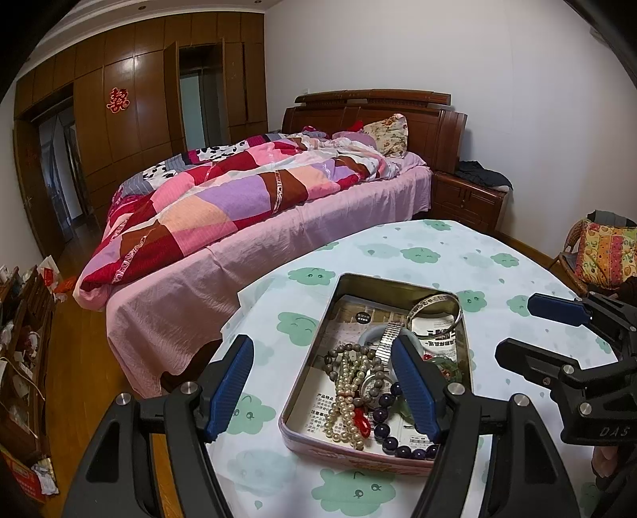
Work out how much farther the nightstand located at (466,199) lies from the camera than the patchwork quilt located at (238,199) does. (in inches) A rough figure will do. Number only.

22

Report the depth value at the round table located at (418,255). (in inches) A rough figure will do. Number only.

16

Could you estimate how far the open pink metal tin located at (352,454) is from the camera? (in inches) A rough figure will do. Number only.

5

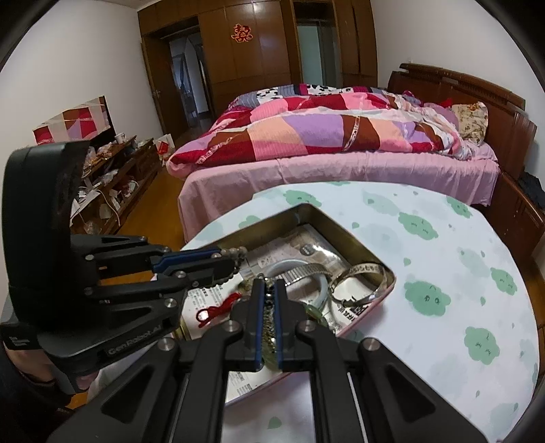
Work out how much farther the point at (291,79) lies from the camera than the cluttered low cabinet located at (119,170) does. (in inches) A rough figure will do. Number only.

43

Report the depth value at the bed located at (341,170). (in inches) A rough figure will do. Number only.

30

Could you estimate how far the point at (176,119) is from the camera? (in inches) A rough figure will do. Number only.

122

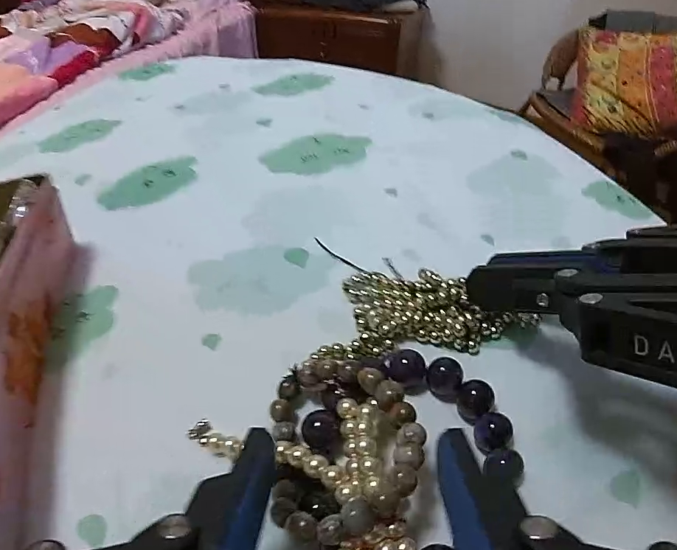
Report the depth value at the open pink tin located at (2,376). (in inches) A rough figure will do. Number only.

5

Could you estimate how far the point at (255,520) is from the camera? (in inches) A rough figure will do. Number only.

4

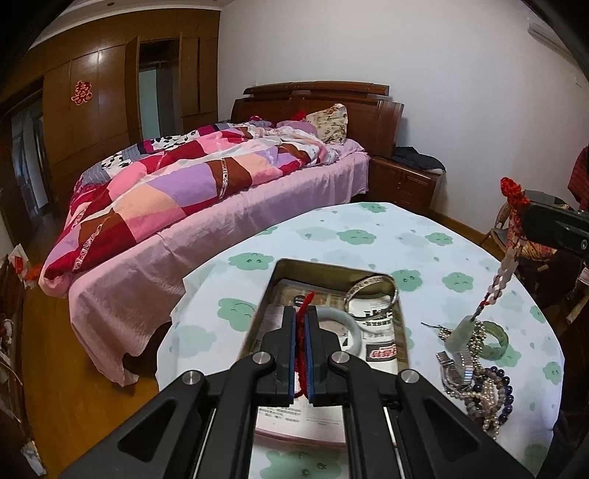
Report the depth value at the point at (199,132). (in inches) A rough figure will do. Number only.

71

Could you estimate how far the tin located at (403,331) is from the camera? (in inches) A rough figure will do. Number only.

8

